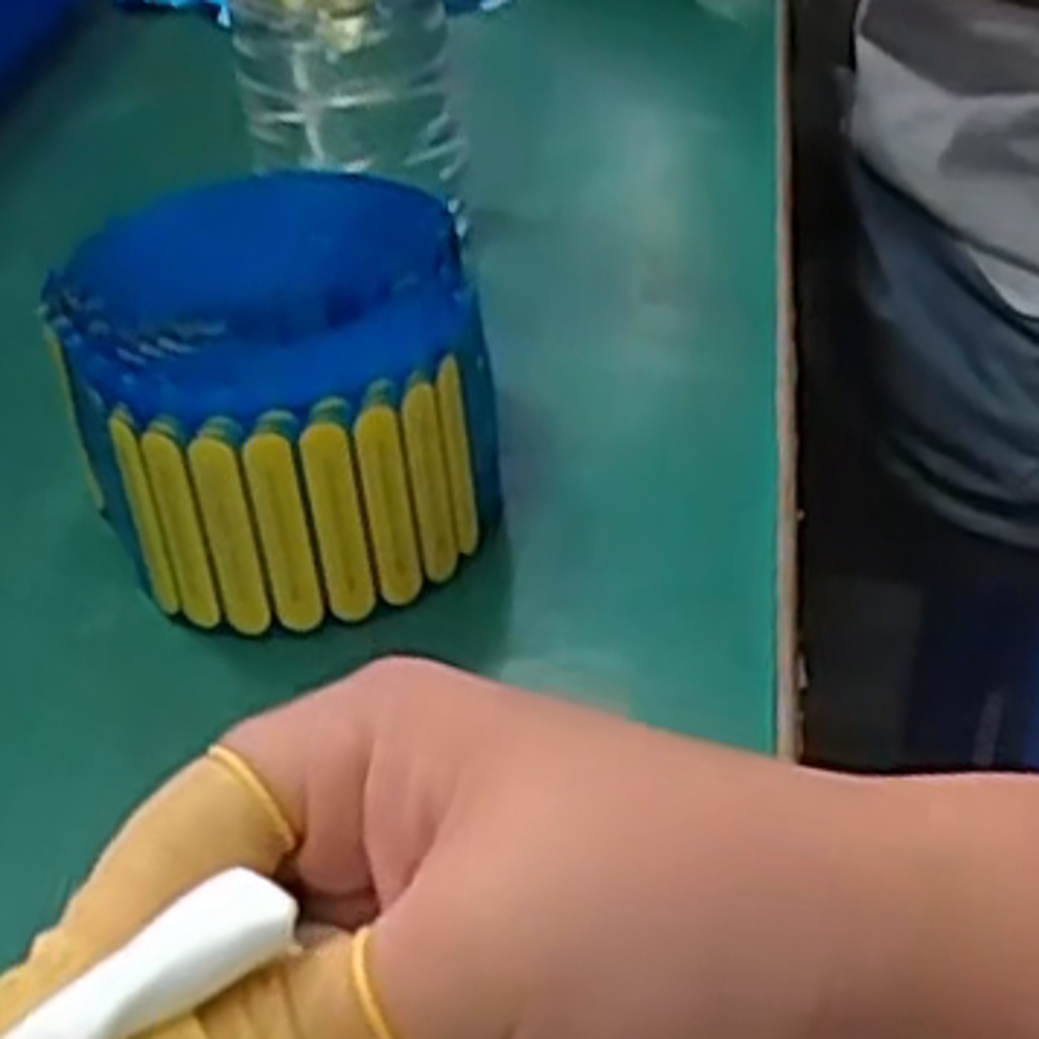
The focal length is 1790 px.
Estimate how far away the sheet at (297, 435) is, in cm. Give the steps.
Endpoints: (274, 172), (274, 637)
Real span ~ 11.1 cm
Span in pixels = 637 - 172 = 465 px
Depth = focal length * real span / span in pixels = 1790 * 11.1 / 465 = 42.7 cm
